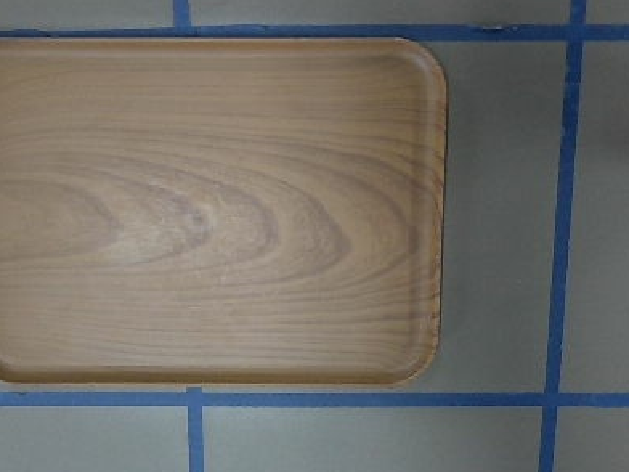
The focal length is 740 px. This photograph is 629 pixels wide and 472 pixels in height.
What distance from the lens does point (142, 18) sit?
0.461 m

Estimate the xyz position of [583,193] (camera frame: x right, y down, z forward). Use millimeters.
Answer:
(173, -27, 481)

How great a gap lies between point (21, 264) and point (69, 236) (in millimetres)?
37

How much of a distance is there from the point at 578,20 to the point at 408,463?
1.017 ft

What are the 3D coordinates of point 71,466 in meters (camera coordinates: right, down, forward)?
(-0.169, 0.160, 0.512)

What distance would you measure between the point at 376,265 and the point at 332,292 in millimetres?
34

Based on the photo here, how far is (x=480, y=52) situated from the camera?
0.465m

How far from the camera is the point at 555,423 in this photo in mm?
508

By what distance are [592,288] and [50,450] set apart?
384mm

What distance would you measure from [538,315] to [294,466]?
196 millimetres

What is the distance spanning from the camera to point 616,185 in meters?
0.480

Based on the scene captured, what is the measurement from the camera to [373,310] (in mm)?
491

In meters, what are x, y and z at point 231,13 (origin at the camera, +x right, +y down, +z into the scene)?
(-0.051, -0.136, 0.460)

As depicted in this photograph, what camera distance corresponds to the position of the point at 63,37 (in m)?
0.462

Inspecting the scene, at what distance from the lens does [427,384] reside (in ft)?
1.649

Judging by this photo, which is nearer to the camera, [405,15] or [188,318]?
[405,15]

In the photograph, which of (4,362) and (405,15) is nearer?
(405,15)

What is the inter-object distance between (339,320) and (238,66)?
0.576ft

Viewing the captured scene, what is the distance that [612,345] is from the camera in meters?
0.499

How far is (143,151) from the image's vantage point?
473 millimetres

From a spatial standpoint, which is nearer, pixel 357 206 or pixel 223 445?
pixel 357 206
